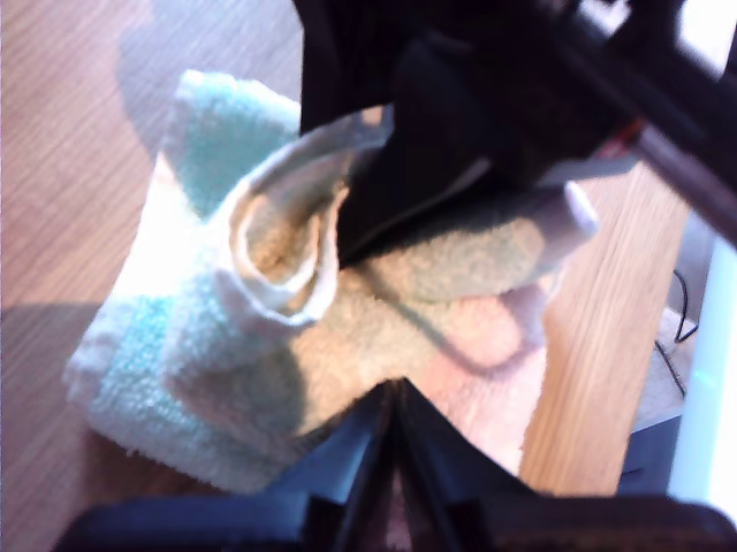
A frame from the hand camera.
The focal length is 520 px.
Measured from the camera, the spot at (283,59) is 0.197 meters away.
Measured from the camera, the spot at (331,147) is 0.114 meters away.
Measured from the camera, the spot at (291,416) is 0.116 meters away.
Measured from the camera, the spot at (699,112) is 0.076 meters away.
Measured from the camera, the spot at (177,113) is 0.147 meters away.
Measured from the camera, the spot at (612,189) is 0.214 meters away.
